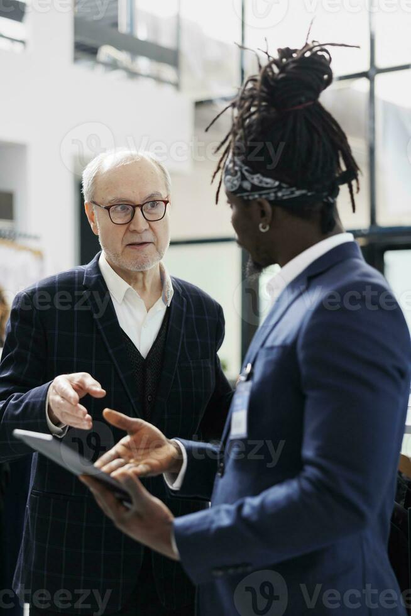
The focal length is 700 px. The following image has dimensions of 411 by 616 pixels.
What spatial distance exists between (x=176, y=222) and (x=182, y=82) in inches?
65.1

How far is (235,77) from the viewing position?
25.0 feet

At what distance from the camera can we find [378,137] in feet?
20.7

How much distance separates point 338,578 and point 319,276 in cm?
46

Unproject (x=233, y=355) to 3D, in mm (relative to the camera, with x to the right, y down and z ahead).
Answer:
(309, 524, 7680)

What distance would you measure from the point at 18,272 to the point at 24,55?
6.14ft

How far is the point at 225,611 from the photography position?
3.84 feet

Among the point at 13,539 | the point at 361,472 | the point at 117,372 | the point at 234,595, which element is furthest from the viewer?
the point at 13,539

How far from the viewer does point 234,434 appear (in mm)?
1072

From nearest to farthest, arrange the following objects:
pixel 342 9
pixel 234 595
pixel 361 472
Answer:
pixel 361 472, pixel 234 595, pixel 342 9

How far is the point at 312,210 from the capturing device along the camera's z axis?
108 cm

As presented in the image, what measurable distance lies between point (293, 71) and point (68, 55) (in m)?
5.76

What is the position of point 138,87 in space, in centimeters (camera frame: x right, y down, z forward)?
(-68, -222, 702)

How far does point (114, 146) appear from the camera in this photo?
6.41 m

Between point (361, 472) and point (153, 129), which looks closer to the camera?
point (361, 472)

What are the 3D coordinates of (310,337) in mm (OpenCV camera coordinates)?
(148, 42, 983)

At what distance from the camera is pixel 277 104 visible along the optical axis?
1.08 m

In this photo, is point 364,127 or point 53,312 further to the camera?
point 364,127

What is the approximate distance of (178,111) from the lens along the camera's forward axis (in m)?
7.43

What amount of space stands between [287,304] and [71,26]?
599 centimetres

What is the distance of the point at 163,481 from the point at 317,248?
0.80 metres

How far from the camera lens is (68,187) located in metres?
6.48

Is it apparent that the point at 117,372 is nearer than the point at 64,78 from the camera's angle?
Yes
